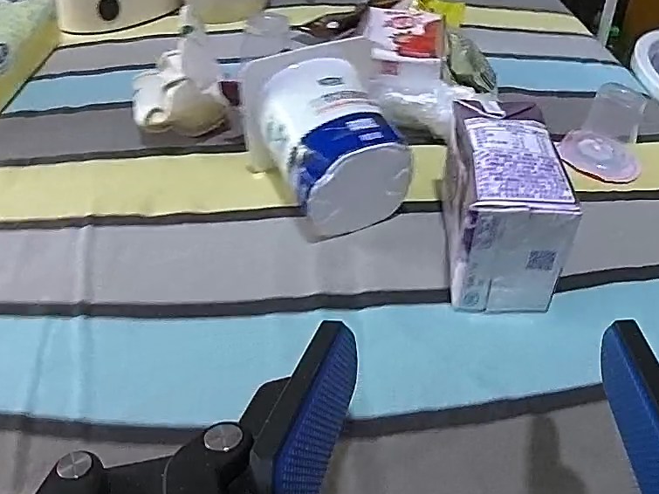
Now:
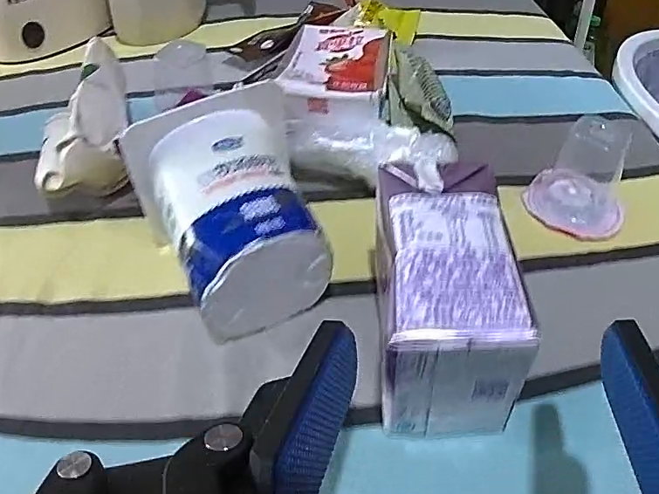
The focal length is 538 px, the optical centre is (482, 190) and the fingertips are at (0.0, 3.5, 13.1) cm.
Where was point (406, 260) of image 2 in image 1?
[482, 155]
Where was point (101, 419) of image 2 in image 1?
[203, 301]
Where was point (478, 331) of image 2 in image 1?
[537, 202]
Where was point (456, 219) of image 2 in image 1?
[517, 133]
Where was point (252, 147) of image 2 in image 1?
[351, 84]
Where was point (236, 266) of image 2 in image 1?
[342, 166]
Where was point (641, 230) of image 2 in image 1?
[656, 179]
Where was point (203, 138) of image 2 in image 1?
[310, 75]
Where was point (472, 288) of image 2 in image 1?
[531, 175]
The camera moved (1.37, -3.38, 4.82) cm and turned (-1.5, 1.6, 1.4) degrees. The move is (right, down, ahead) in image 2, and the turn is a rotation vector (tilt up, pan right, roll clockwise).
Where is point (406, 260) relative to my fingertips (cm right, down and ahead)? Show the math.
Same point in image 1: (482, 155)
Lens distortion: small
With the camera's turn undone = (482, 155) rotated by (1.5, -1.6, -1.4) degrees = (466, 141)
Shift in y = 141 - 260 = -119 px
Pixels from centre = 141 - 190 = -49 px
Depth = (focal length * move down - pixels from centre * move ahead) / shift = (538 * (-3.38) - (-49) * 4.82) / (-119) = (-1818.44 - (-236.18)) / (-119) = -1582.26 / (-119) = 13.3 cm
Right of the camera = (x - centre x) * depth / focal length = (406 - 482) * 13.3 / 538 = -1.9 cm
Down from the camera = (y - centre y) * depth / focal length = (260 - 190) * 13.3 / 538 = 1.7 cm
From the fingertips = (right, down, depth) - fingertips = (-1.9, 1.7, 13.3) - (0.0, 3.5, 13.1) = (-1.9, -1.8, 0.2) cm
Between the fingers? maybe
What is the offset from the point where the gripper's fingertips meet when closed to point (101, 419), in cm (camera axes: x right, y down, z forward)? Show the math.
Same point in image 1: (203, 301)
Lens distortion: too large to triangulate
Estimated depth ≈ 12.8 cm
Right of the camera ≈ -12.2 cm
Down from the camera ≈ 7.3 cm
From the fingertips = (right, down, depth) - fingertips = (-12.2, 7.3, 12.8) - (0.0, 3.5, 13.1) = (-12.2, 3.8, -0.3) cm
Between the fingers? no
